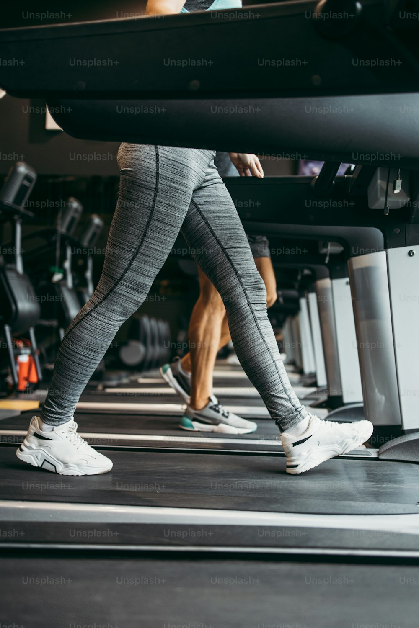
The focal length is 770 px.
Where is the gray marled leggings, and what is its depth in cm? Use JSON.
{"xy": [144, 252], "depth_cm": 209.6}
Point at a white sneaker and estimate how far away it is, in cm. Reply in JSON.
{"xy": [61, 450], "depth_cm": 215.6}
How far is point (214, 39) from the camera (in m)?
1.75
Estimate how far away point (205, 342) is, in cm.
312.7
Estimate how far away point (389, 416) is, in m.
2.57
